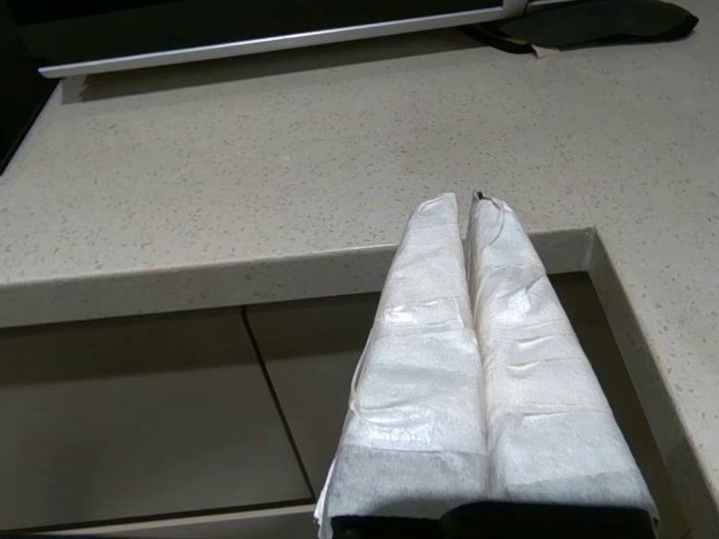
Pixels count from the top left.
Input: Estimate the camera's range to the point at <287, 404>. A rough figure will do.
Output: 446 mm
Input: Say the depth of the point at <266, 308>. A rough figure will do.
Output: 371 mm
Input: From the camera's point of view, which is nearer: the point at <235, 143> or the point at <19, 106>?
Output: the point at <235, 143>
Input: Can you tell how far the point at <195, 246> is from the camera? A rough figure will do.
Output: 368 mm
